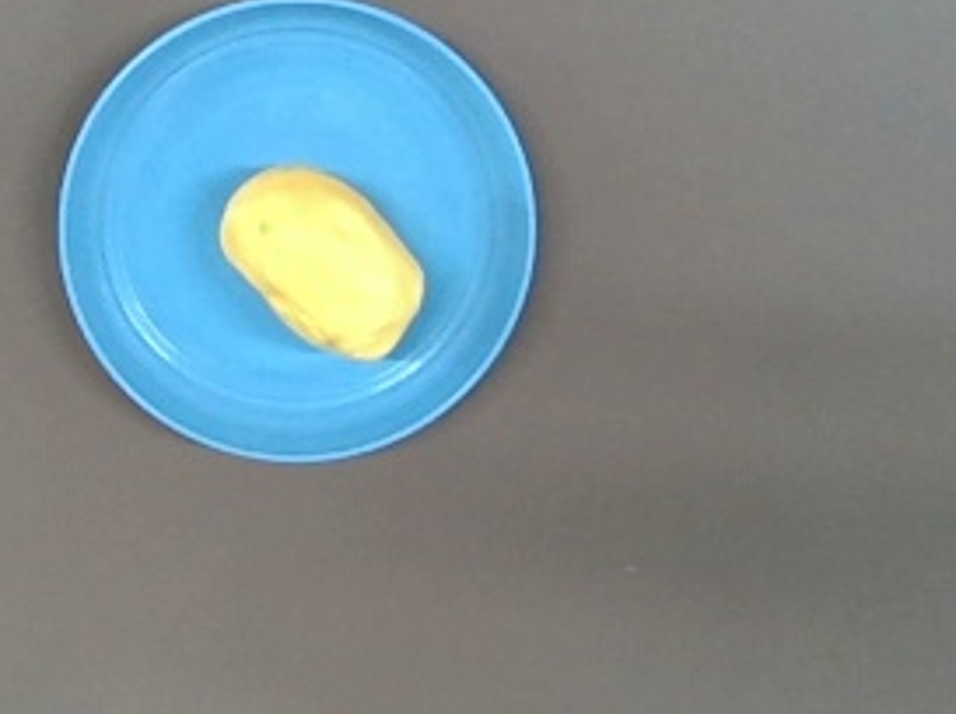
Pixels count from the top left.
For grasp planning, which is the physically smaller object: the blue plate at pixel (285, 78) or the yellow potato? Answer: yellow potato
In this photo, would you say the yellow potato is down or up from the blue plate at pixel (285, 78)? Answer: down
